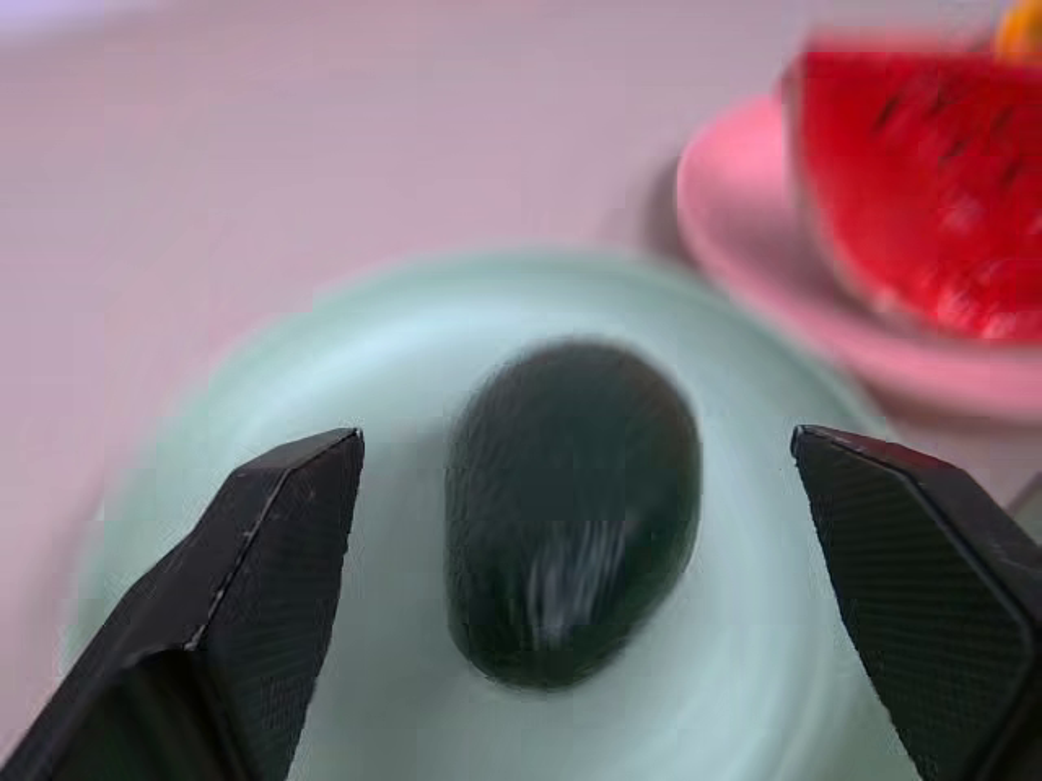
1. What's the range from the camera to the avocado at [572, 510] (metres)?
0.116 m
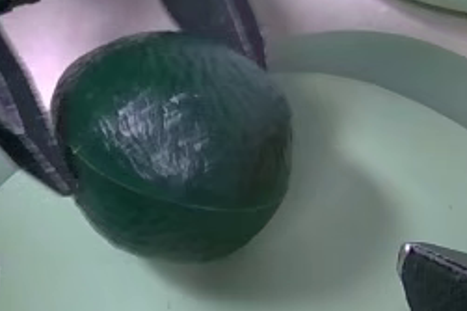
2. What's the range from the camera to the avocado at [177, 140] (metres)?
0.165 m
